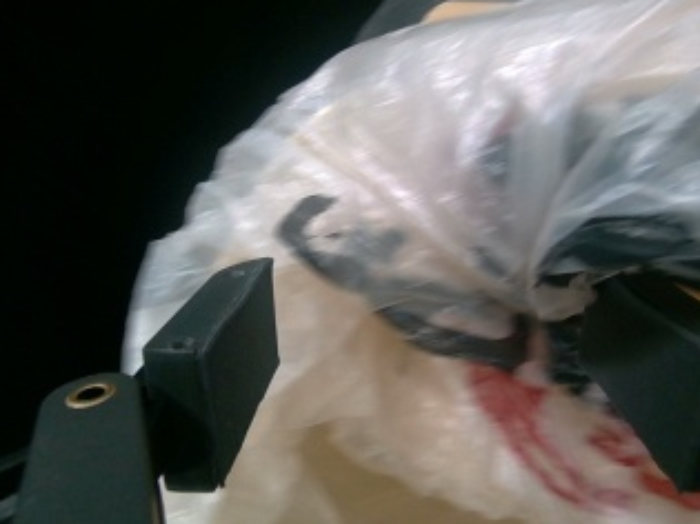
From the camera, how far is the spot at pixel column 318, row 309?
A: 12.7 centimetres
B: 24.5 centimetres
A: 12.7 centimetres
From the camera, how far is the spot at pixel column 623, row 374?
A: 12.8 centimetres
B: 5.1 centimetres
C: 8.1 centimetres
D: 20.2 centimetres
C: 8.1 centimetres
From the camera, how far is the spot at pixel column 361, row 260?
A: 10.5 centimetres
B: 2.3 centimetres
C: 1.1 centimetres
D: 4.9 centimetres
A: 10.5 centimetres
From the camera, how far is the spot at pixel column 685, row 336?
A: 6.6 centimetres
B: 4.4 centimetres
A: 6.6 centimetres
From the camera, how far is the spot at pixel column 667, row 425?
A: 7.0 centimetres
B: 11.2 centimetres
A: 7.0 centimetres
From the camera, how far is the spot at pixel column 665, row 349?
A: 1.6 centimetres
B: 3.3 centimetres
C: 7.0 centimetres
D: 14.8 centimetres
C: 7.0 centimetres
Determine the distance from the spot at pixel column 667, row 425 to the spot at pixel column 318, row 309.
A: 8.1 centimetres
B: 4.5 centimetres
A: 8.1 centimetres
